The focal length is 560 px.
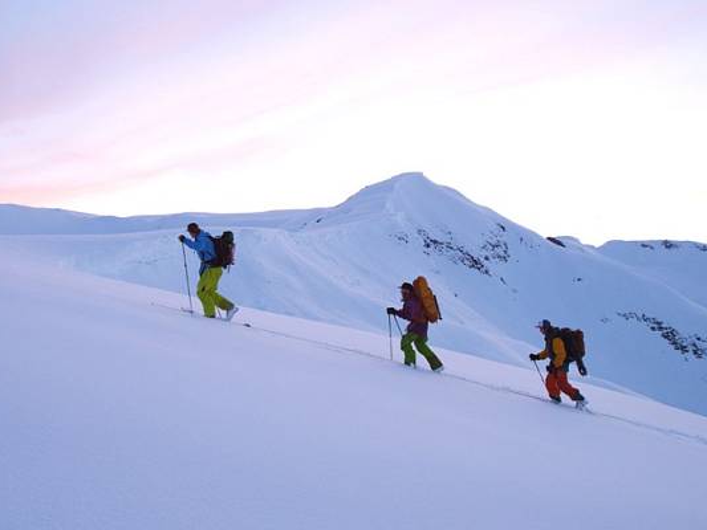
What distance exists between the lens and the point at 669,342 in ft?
247

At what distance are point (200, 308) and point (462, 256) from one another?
211 ft

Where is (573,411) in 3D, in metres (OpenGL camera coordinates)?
(3.73, -2.49, -9.75)

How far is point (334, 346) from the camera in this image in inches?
425

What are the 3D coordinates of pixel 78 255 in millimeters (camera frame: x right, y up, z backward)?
(-13863, 498, -27873)

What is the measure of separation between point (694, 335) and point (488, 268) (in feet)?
95.0

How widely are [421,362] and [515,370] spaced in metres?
3.73

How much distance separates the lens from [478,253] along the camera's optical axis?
258 feet

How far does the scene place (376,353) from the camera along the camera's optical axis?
1226 cm

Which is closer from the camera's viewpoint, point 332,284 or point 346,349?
point 346,349

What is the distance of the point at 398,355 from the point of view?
13493 mm

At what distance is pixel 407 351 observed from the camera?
34.4 feet

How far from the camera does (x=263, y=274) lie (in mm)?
31983

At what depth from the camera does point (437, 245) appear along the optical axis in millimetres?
72695

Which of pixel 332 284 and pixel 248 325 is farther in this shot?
pixel 332 284

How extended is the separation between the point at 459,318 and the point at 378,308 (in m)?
16.2

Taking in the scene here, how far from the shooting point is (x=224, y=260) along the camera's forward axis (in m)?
10.8

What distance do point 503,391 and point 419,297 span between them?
7.11 feet

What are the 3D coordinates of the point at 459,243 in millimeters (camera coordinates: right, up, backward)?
(14481, 2986, -78004)

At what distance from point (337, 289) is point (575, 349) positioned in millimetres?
26320
